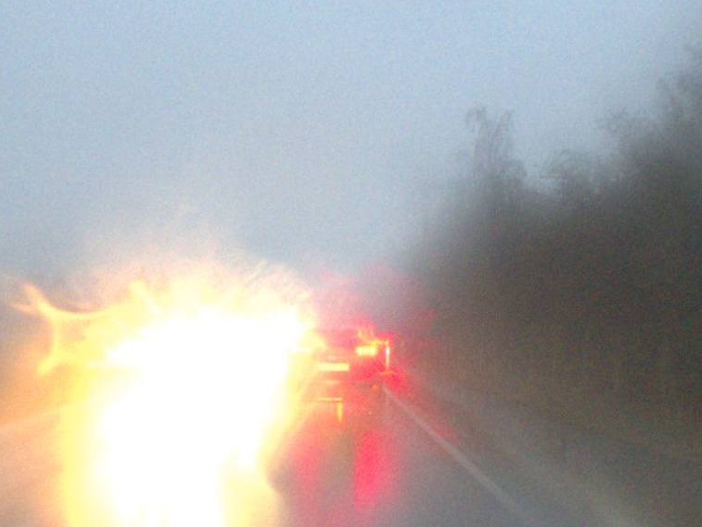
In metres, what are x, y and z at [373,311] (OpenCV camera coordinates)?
(0.37, 0.76, 24.75)

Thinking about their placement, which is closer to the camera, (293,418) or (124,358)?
(293,418)

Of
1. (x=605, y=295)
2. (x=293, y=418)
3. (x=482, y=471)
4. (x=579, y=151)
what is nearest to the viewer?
(x=482, y=471)

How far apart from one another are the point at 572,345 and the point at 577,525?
33695 mm

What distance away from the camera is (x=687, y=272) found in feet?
109

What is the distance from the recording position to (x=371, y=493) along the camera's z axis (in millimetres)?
24476

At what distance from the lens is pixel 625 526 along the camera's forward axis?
12700mm

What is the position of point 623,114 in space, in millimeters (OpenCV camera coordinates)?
(8158, -4227, 44719)

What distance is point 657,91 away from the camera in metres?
38.1

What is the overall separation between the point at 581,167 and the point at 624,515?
35.7 m

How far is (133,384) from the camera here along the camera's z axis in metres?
37.0

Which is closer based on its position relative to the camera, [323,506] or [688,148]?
[323,506]

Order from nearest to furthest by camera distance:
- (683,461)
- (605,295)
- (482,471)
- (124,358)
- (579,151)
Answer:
1. (482,471)
2. (683,461)
3. (124,358)
4. (605,295)
5. (579,151)

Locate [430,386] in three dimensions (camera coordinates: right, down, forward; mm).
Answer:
(1307, 1936, 24557)

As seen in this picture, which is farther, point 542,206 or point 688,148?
point 542,206

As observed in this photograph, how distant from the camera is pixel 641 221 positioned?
34.3 meters

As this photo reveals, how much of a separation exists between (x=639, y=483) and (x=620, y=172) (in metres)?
23.8

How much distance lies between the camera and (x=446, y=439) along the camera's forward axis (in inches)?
817

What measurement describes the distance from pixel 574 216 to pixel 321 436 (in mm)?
20938

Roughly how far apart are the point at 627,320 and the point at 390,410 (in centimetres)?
1570

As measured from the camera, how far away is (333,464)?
2452 centimetres

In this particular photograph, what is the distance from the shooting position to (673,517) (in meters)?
12.1

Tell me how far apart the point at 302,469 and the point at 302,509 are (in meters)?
0.63
